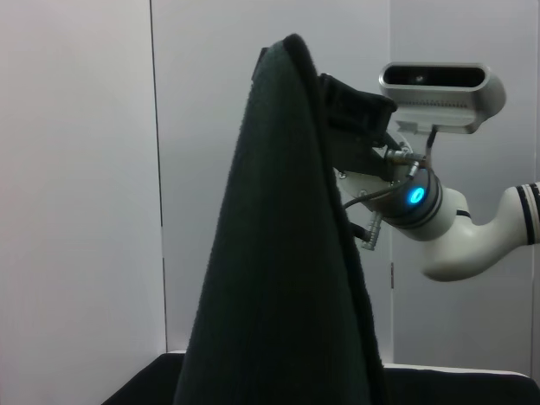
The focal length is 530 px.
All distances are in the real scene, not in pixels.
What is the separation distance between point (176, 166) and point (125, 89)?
0.145 meters

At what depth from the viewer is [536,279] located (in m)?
1.133

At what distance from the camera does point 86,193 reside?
68.1 cm

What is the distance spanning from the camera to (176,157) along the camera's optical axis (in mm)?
836

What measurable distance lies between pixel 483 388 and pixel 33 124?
0.675m

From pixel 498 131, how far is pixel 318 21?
608 mm

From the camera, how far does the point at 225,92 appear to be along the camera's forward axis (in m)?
0.813

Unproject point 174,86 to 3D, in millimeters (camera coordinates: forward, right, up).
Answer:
(823, -149, 180)

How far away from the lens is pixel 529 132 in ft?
3.881

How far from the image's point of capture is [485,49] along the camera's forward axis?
1.177m

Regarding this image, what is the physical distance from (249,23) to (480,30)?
0.629 m

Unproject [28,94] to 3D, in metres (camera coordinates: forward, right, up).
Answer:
(0.584, -0.266, 0.119)

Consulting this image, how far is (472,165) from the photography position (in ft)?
3.944

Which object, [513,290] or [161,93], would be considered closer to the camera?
[161,93]

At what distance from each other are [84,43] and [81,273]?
0.292 meters

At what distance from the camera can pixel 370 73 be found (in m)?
0.783

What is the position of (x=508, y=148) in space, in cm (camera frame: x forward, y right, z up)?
(119.2, 53.0, 12.0)

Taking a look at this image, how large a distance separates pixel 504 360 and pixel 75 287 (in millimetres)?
909

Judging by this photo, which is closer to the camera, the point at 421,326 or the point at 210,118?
the point at 210,118

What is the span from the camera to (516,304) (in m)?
1.120

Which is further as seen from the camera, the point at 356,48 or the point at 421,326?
the point at 421,326
